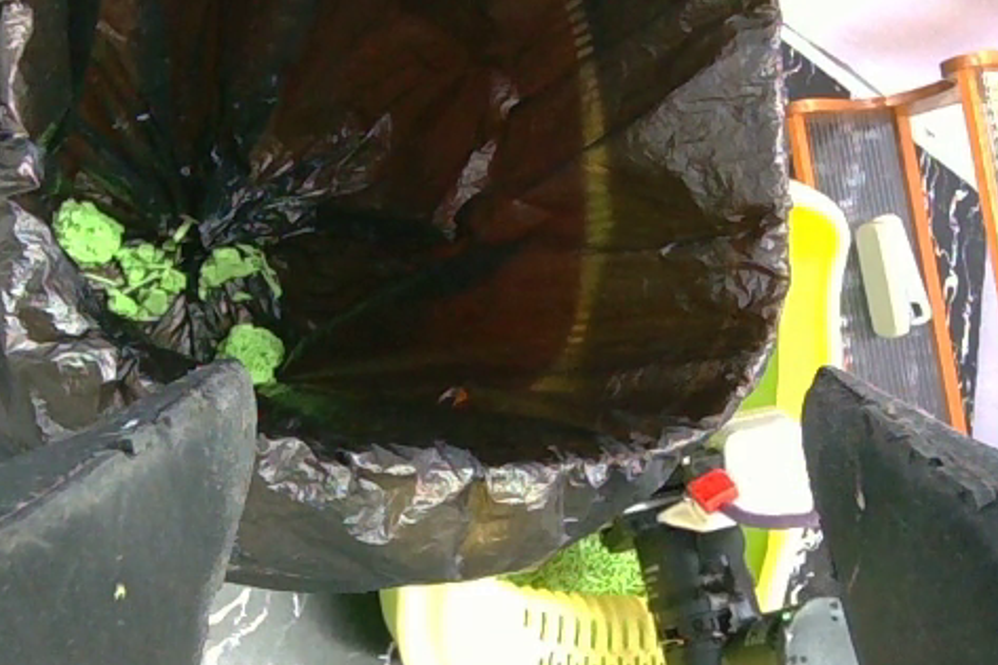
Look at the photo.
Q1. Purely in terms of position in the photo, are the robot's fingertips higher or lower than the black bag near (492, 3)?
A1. Lower.

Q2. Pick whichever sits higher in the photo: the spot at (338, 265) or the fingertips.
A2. The spot at (338, 265).

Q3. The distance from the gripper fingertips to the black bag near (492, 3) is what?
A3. Around 11.7 in.

